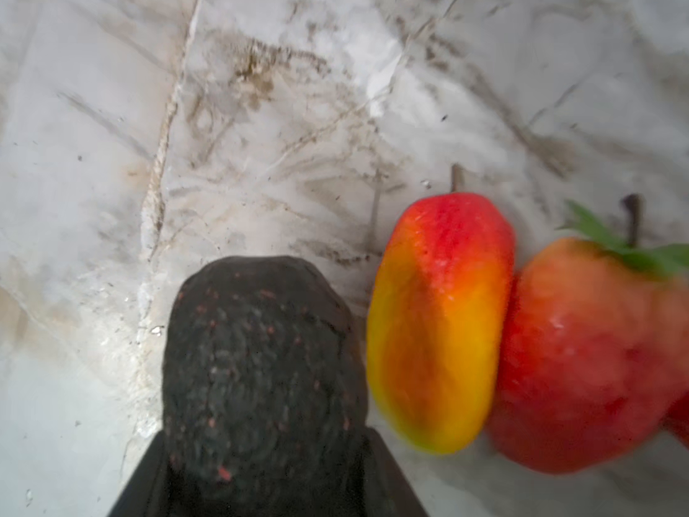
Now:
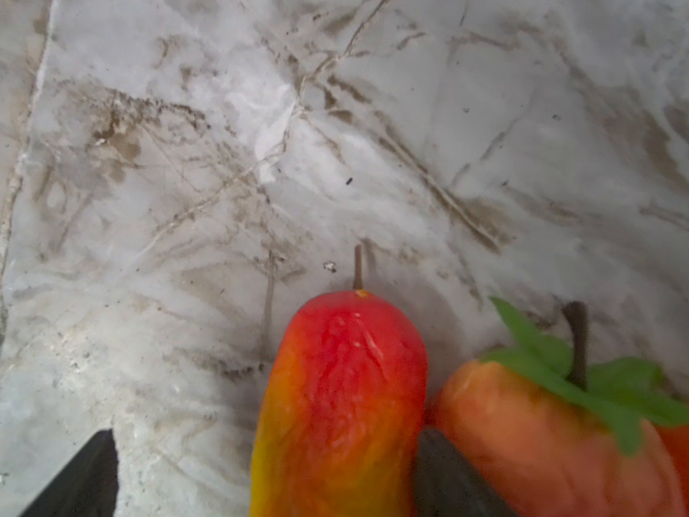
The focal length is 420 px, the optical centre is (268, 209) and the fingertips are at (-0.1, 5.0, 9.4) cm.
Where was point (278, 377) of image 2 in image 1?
[395, 248]
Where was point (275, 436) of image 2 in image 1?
[396, 286]
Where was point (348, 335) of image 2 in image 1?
[459, 213]
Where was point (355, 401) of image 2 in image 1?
[464, 257]
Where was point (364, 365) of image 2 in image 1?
[471, 234]
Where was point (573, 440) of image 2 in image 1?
[626, 282]
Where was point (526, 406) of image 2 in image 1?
[591, 260]
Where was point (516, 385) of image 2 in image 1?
[583, 248]
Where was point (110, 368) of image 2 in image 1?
[246, 252]
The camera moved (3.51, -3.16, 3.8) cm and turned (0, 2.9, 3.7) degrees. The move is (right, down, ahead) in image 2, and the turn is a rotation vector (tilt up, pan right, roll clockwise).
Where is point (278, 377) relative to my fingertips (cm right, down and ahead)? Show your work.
Match in image 1: (395, 248)
Lens distortion: small
With the camera's turn undone = (395, 248) rotated by (0, -2.9, -3.7) degrees = (374, 240)
Disparity in y = 240 - 377 = -137 px
Pixels from centre = 240 - 209 = 31 px
Depth = (focal length · move down - pixels from centre · move ahead) / disparity = (420 · (-3.16) - 31 · 3.8) / (-137) = (-1327.2 - 117.8) / (-137) = -1445 / (-137) = 10.5 cm
Right of the camera ≈ 0.3 cm
Down from the camera ≈ 4.0 cm
Offset = (right, down, depth) - fingertips = (0.3, 4.0, 10.5) - (-0.1, 5.0, 9.4) = (0.4, -1.0, 1.1) cm
Between the fingers? no
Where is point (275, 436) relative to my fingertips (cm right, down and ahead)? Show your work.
Match in image 1: (396, 286)
Lens distortion: small
With the camera's turn undone = (396, 286) rotated by (0, -2.9, -3.7) degrees = (378, 277)
Disparity in y = 277 - 436 = -159 px
Pixels from centre = 277 - 209 = 68 px
Depth = (focal length · move down - pixels from centre · move ahead) / disparity = (420 · (-3.16) - 68 · 3.8) / (-159) = (-1327.2 - 258.4) / (-159) = -1585.6 / (-159) = 10.0 cm
Right of the camera ≈ 0.2 cm
Down from the camera ≈ 5.1 cm
Offset = (right, down, depth) - fingertips = (0.2, 5.1, 10.0) - (-0.1, 5.0, 9.4) = (0.3, 0.1, 0.6) cm
Between the fingers? maybe
